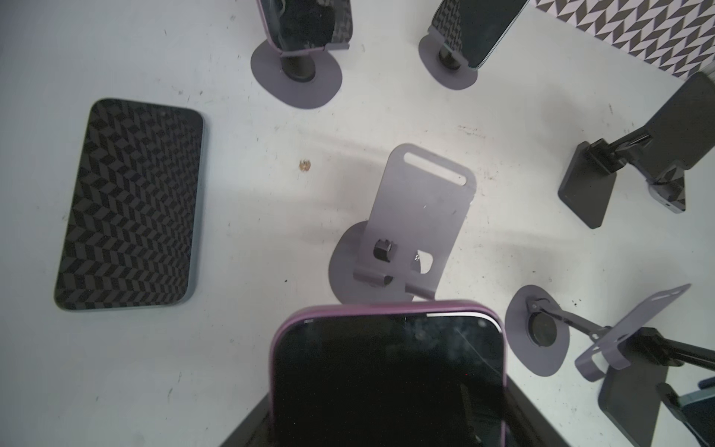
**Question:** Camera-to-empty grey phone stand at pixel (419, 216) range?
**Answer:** 168 mm

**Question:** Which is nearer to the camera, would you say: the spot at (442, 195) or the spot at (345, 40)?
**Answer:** the spot at (442, 195)

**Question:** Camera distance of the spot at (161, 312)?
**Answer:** 180 mm

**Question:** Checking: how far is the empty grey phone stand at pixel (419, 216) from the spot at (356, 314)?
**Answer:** 108 mm

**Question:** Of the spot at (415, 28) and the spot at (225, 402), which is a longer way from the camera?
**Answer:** the spot at (415, 28)

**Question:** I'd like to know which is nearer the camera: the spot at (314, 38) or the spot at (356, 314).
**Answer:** the spot at (356, 314)

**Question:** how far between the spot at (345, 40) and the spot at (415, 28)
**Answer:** 184 mm

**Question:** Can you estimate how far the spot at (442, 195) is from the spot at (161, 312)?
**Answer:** 214 mm

